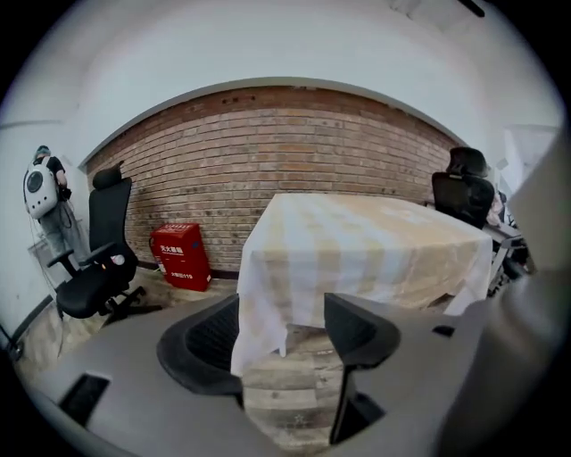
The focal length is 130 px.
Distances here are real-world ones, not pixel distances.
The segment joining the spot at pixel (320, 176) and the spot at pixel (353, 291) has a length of 0.80 m.
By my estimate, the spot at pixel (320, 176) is 0.85 m from the camera.
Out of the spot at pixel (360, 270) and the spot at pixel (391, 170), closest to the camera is the spot at pixel (360, 270).
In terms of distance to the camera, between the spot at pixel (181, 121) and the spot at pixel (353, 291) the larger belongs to the spot at pixel (181, 121).
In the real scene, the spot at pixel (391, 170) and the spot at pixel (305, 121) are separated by 0.72 m, point to point.
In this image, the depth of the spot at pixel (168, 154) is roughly 0.76 m.
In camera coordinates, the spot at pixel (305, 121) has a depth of 0.72 m.
